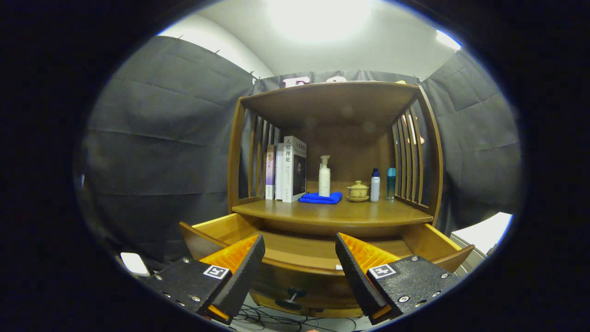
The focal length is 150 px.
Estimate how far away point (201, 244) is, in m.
0.211
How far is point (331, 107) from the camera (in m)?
0.464
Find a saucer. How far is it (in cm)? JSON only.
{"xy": [351, 198], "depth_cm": 50.7}
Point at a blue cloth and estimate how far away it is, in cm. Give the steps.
Pixel: (312, 197)
Endpoints: (300, 198), (341, 198)
Apparent size = 341 − 300 = 41 px
Real size ≈ 14.9 cm
Depth = focal length × real size / apparent size = 150 × 14.9 / 41 = 54.5 cm
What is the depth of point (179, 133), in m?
0.704
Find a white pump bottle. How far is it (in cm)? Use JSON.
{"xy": [324, 171], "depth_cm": 55.8}
